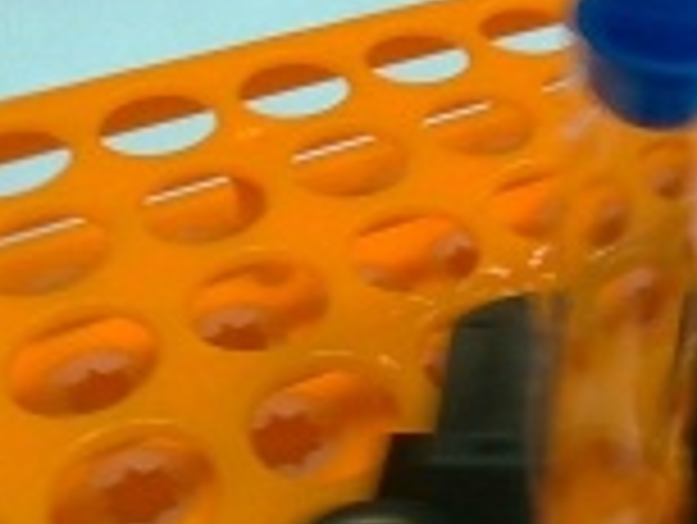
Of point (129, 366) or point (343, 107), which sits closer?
point (129, 366)

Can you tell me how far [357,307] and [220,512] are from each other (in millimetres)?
36

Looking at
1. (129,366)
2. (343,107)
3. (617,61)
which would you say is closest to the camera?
(617,61)

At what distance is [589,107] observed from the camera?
6.5cm

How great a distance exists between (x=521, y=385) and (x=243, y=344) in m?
0.057

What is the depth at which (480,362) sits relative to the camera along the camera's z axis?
0.088m

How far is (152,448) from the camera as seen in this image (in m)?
0.119

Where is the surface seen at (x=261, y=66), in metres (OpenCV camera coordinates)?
(-0.014, -0.033, 0.175)

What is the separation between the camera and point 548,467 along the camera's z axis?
82 millimetres

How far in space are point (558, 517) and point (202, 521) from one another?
0.130ft

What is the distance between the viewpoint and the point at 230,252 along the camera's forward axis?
5.54 inches

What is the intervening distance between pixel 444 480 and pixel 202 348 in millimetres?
60

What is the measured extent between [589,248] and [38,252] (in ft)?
0.316

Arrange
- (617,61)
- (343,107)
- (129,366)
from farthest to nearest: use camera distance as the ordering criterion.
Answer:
(343,107) > (129,366) > (617,61)

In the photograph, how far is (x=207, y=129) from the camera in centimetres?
17.2

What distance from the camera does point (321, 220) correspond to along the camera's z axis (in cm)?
14.5

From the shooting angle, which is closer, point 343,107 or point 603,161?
point 603,161

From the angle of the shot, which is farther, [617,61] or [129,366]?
[129,366]

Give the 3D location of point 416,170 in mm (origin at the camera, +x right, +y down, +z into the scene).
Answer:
(11, -14, 152)

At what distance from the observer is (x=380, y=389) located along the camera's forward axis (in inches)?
4.76

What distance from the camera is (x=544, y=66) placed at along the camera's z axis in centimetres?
17.2

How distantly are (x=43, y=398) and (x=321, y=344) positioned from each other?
0.034m

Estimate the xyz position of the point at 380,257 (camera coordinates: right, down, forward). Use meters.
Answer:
(0.005, 0.000, 0.140)
